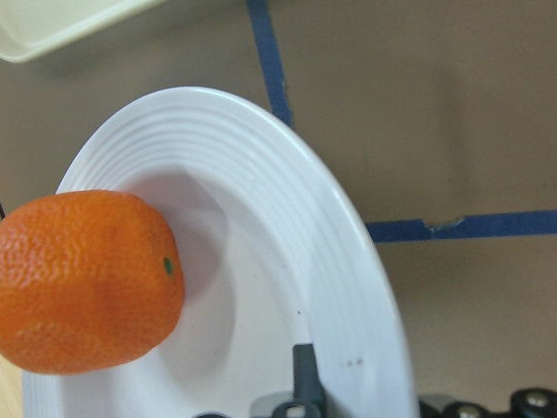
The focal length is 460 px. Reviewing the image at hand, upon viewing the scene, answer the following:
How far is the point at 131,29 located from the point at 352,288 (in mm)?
178

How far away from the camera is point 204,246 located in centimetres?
19.6

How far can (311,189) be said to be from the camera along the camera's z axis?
13.2 cm

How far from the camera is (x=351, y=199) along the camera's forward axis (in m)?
0.20

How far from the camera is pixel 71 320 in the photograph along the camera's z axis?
6.78 inches

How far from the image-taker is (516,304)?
180 millimetres

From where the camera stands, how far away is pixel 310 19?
186 mm

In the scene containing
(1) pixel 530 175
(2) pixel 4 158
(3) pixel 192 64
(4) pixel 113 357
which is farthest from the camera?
(2) pixel 4 158

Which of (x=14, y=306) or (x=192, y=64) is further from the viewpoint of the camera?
(x=192, y=64)

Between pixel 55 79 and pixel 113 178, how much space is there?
0.328 ft

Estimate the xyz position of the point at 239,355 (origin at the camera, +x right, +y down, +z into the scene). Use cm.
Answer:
(-1.7, 6.4, 19.9)

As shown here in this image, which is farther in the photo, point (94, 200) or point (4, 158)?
point (4, 158)

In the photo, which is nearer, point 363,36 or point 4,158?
point 363,36

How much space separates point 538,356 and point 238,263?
0.418 ft

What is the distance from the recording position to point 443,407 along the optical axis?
0.373 feet

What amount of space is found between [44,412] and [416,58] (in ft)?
0.75

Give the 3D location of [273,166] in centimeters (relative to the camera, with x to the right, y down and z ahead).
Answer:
(-0.2, -1.3, 14.1)

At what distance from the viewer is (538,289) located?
0.571ft

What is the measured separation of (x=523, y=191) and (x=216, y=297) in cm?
13.2

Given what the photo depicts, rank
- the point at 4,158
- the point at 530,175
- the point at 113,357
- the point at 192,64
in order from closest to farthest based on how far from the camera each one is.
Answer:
the point at 530,175 → the point at 113,357 → the point at 192,64 → the point at 4,158

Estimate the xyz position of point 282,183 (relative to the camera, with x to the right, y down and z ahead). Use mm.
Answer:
(1, -8, 139)

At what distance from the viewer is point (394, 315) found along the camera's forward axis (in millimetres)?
116

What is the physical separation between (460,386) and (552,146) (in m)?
0.11
